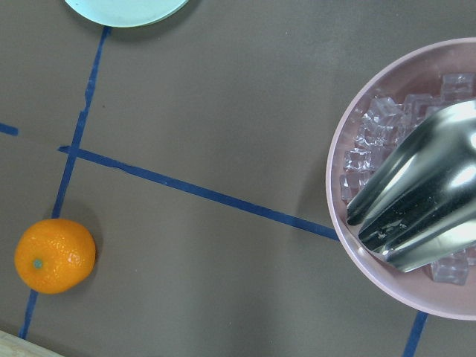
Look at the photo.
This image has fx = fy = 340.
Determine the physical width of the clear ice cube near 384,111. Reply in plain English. A gripper closing on the clear ice cube near 384,111 needs an opening of about 2.9 centimetres.
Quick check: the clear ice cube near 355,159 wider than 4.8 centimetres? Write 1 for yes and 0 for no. 0
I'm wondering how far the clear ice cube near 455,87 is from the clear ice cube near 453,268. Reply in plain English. Measured point to point, the clear ice cube near 453,268 and the clear ice cube near 455,87 are 15.3 centimetres apart.
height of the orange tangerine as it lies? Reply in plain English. In this pose, the height of the orange tangerine is 4.9 centimetres.
